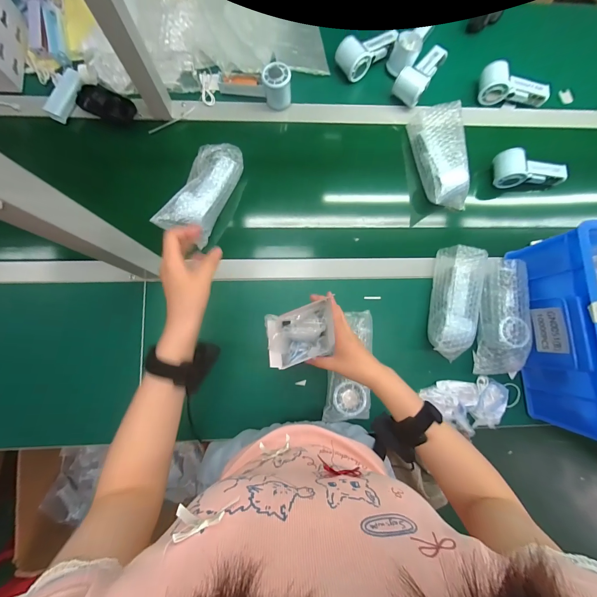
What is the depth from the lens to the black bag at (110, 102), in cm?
56.9
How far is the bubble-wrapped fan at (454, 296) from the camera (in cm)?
53.1
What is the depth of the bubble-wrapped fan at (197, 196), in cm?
52.5
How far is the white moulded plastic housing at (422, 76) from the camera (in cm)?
59.5
